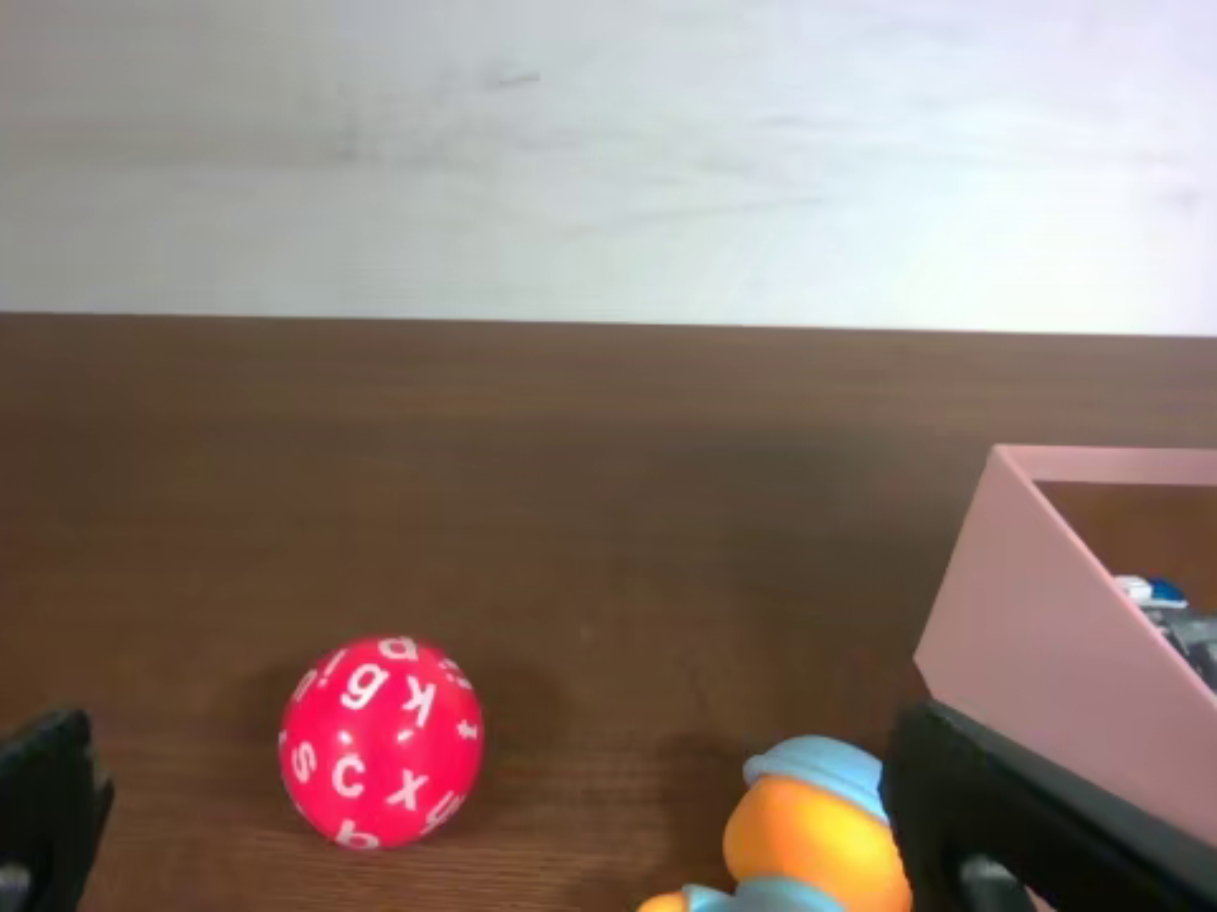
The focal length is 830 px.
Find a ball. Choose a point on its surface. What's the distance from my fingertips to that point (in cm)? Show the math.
Where the fingertips would meet: at (494, 749), depth ≈ 9.5 cm
Ball: at (384, 713), depth ≈ 24.0 cm
Ahead = object depth − fingertip depth = 24.0 − 9.5 = 14.5 cm
Right of the fingertips ≈ -3.4 cm
Down from the fingertips ≈ 4.1 cm
Straight-line distance = √(ahead² + right² + down²) = √(14.5² + (-3.4)² + 4.1²) = 15.4 cm
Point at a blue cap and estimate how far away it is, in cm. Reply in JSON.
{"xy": [812, 758], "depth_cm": 23.6}
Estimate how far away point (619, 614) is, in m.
0.35
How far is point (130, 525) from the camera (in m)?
0.41
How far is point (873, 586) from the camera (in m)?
0.37
